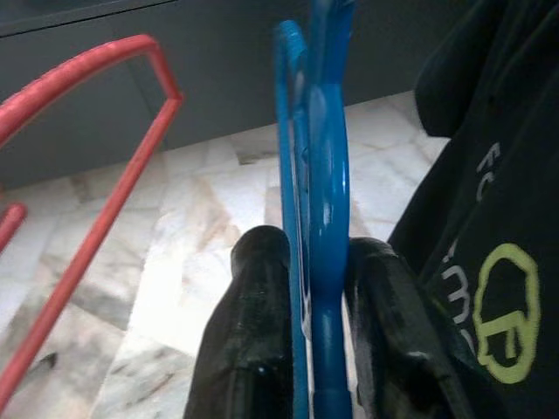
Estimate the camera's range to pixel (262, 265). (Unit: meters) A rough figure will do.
That's 0.08 meters.

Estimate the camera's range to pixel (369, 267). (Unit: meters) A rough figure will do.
That's 0.08 meters.

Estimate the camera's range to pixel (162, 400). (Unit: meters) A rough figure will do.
That's 0.72 meters.

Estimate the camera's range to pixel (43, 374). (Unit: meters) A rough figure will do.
That's 0.77 meters.

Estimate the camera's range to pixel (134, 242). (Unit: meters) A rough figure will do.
That's 0.94 meters.

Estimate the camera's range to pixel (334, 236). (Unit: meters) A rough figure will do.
That's 0.08 meters.

